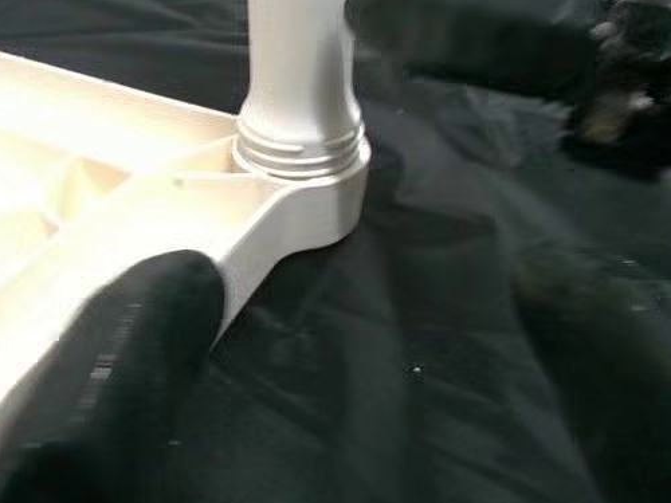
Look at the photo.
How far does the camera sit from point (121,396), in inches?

2.4 in

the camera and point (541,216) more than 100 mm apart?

yes

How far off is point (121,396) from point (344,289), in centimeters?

15.0 cm

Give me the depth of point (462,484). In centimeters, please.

15.2 cm

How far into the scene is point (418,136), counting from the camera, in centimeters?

31.0 cm

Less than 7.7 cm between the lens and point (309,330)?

no

